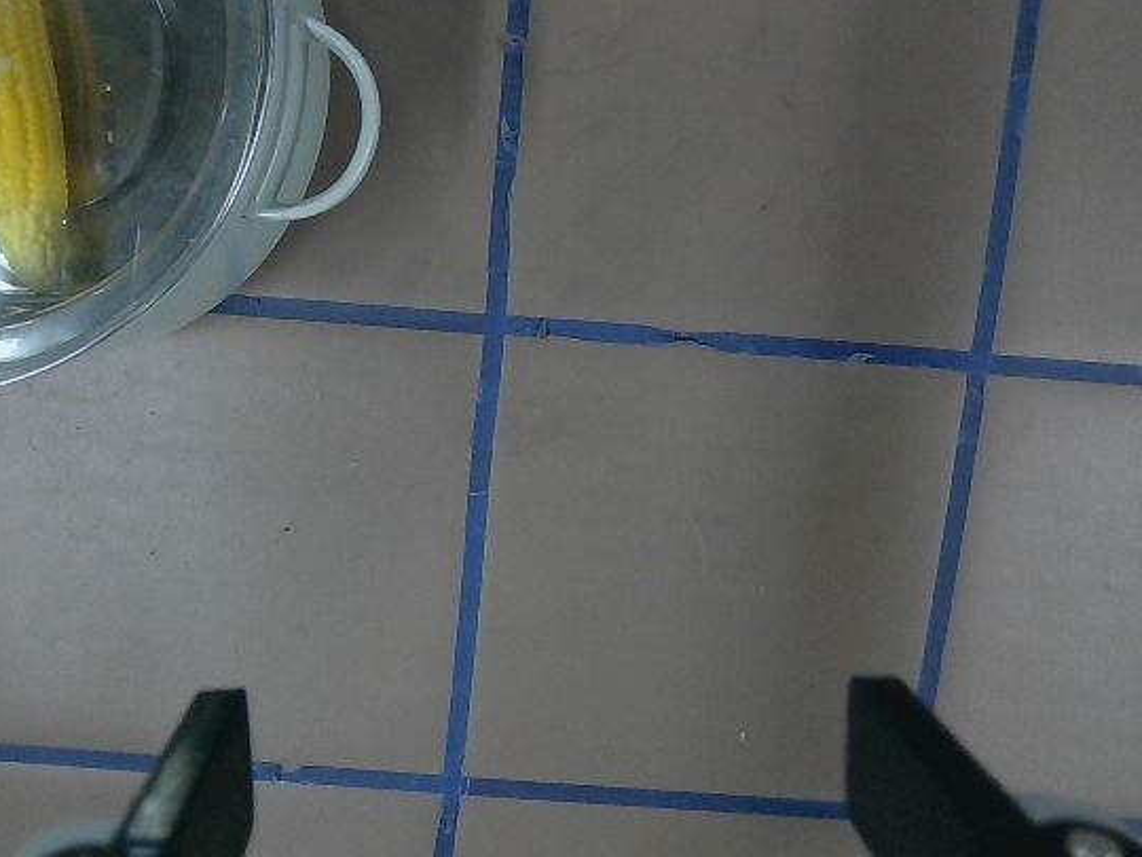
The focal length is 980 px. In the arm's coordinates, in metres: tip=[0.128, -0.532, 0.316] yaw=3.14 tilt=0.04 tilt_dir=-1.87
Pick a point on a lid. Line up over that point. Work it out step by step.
Lid: pixel (149, 77)
Spot straight below the gripper: (489, 422)
Gap right in the picture ≈ -0.138 m
Gap up in the picture ≈ 0.155 m
Picture right, in the arm's axes = (cos(yaw), sin(yaw)) = (cos(3.14), sin(3.14)) = (-1.000, 0.002)
Picture up, in the arm's axes = (-sin(yaw), cos(yaw)) = (-0.002, -1.000)
Move = gap right × picture right + gap up × picture up = -0.138 × (-1.000, 0.002) + 0.155 × (-0.002, -1.000) = (0.138, -0.155) m
Goal = tip + move = (0.128, -0.532) + (0.138, -0.155) = (0.266, -0.687) m
Distance to move = √(0.138² + (-0.155)²) = 0.208 m
Lined up to begin with (within 0.02 m)? 0.208 ≥ 0.02, so no
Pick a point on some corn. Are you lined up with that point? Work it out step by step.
Corn: pixel (13, 117)
Spot straight below the gripper: (489, 422)
Gap right in the picture ≈ -0.178 m
Gap up in the picture ≈ 0.133 m
Picture right, in the arm's axes = (cos(yaw), sin(yaw)) = (cos(3.14), sin(3.14)) = (-1.000, 0.002)
Picture up, in the arm's axes = (-sin(yaw), cos(yaw)) = (-0.002, -1.000)
Move = gap right × picture right + gap up × picture up = -0.178 × (-1.000, 0.002) + 0.133 × (-0.002, -1.000) = (0.178, -0.133) m
Goal = tip + move = (0.128, -0.532) + (0.178, -0.133) = (0.306, -0.665) m
Distance to move = √(0.178² + (-0.133)²) = 0.222 m
Lined up (within 0.02 m)? 0.222 ≥ 0.02, so no
